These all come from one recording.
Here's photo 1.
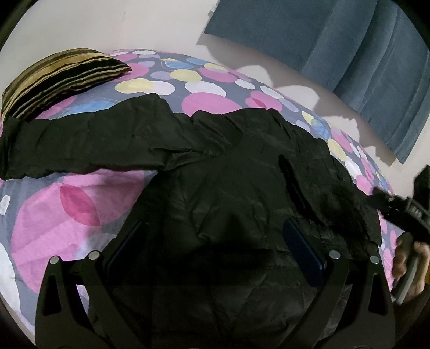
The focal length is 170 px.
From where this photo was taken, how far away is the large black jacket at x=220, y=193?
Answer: From where the picture was taken, the large black jacket at x=220, y=193 is about 19.1 cm away.
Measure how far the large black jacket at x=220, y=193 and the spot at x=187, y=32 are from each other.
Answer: distance from the large black jacket at x=220, y=193 to the spot at x=187, y=32 is roughly 85.6 cm
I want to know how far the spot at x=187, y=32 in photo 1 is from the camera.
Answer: In camera coordinates, the spot at x=187, y=32 in photo 1 has a depth of 60.2 cm.
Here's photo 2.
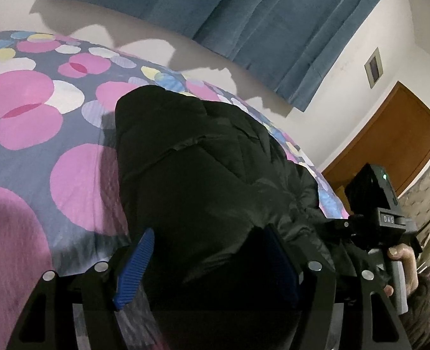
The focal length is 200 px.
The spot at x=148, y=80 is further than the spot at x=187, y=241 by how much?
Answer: Along the optical axis, the spot at x=148, y=80 lies beyond the spot at x=187, y=241 by 37.0 cm.
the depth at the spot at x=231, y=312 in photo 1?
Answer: The distance between the camera and the spot at x=231, y=312 in photo 1 comes out to 9.9 cm.
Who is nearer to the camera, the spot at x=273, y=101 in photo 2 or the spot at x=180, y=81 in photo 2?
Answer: Between the spot at x=180, y=81 in photo 2 and the spot at x=273, y=101 in photo 2, the nearer to the camera turns out to be the spot at x=180, y=81 in photo 2.
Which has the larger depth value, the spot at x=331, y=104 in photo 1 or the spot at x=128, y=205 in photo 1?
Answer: In terms of distance to the camera, between the spot at x=331, y=104 in photo 1 and the spot at x=128, y=205 in photo 1 the larger belongs to the spot at x=331, y=104 in photo 1.
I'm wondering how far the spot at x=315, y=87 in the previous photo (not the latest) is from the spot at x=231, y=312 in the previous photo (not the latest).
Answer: The distance separating the spot at x=231, y=312 in the previous photo (not the latest) and the spot at x=315, y=87 in the previous photo (not the latest) is roughly 94.1 cm.
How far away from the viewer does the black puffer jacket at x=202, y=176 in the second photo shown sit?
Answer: The camera is separated from the black puffer jacket at x=202, y=176 in the second photo shown by 13.7 cm.
